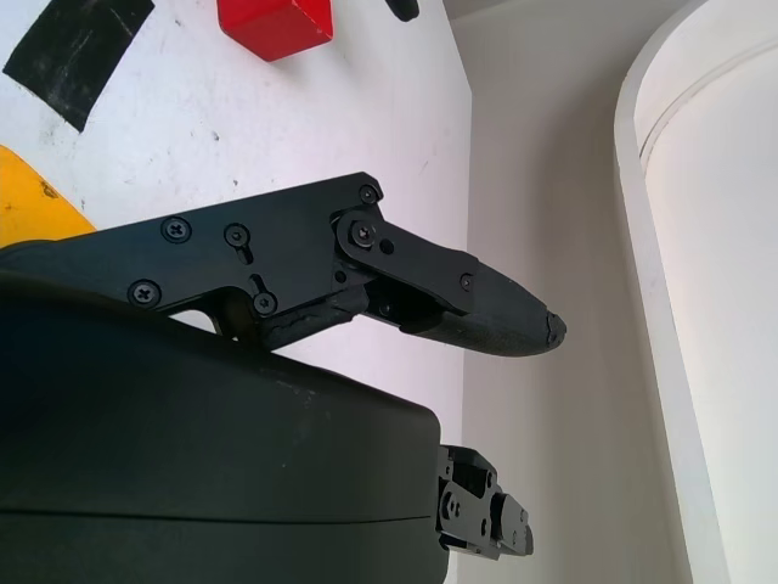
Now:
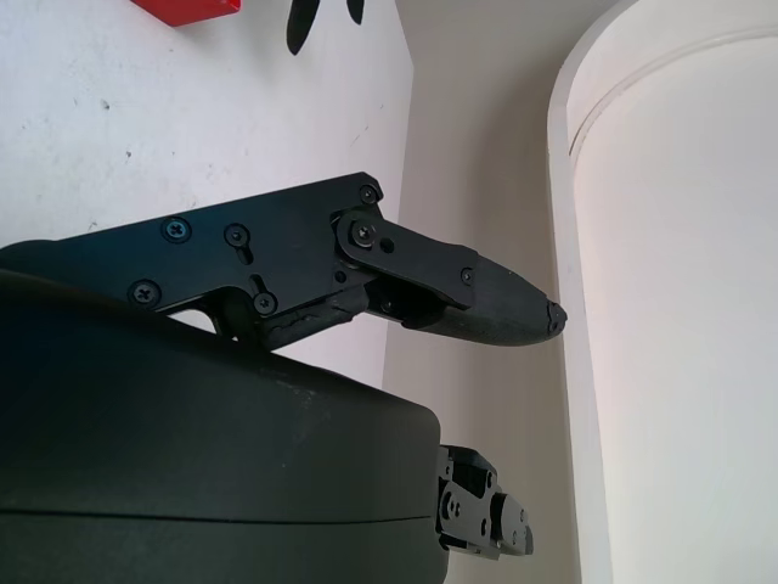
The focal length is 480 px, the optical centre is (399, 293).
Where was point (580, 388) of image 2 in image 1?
[675, 408]
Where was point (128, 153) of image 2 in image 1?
[235, 182]
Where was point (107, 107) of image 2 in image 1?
[217, 138]
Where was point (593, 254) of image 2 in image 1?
[675, 266]
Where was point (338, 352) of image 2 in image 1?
[418, 374]
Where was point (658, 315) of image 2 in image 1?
[755, 328]
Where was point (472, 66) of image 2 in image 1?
[531, 83]
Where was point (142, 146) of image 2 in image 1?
[246, 174]
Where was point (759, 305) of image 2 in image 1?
out of view
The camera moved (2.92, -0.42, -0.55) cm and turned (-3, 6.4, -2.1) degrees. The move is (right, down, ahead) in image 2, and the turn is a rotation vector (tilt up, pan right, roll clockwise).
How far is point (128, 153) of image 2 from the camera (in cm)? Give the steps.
In image 1: (235, 182)
Lens distortion: small
Corrected for the turn = (235, 182) rotated by (3, -6.4, 2.1) degrees = (175, 142)
Disparity in x = 175 − 128 = 47 px
Pixels from centre = 175 − 399 = -224 px
Depth = (focal length × move right − pixels from centre × move ahead) / disparity = (480 × 2.92 − (-224) × (-0.55)) / 47 = (1401.6 − 123.2) / 47 = 1278.4 / 47 = 27.2 cm
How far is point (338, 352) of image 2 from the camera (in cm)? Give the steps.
In image 1: (418, 374)
Lens distortion: small
Corrected for the turn = (418, 374) rotated by (3, -6.4, 2.1) degrees = (362, 348)
Disparity in x = 362 − 338 = 24 px
Pixels from centre = 362 − 399 = -37 px
Depth = (focal length × move right − pixels from centre × move ahead) / disparity = (480 × 2.92 − (-37) × (-0.55)) / 24 = (1401.6 − 20.35) / 24 = 1381.25 / 24 = 57.6 cm
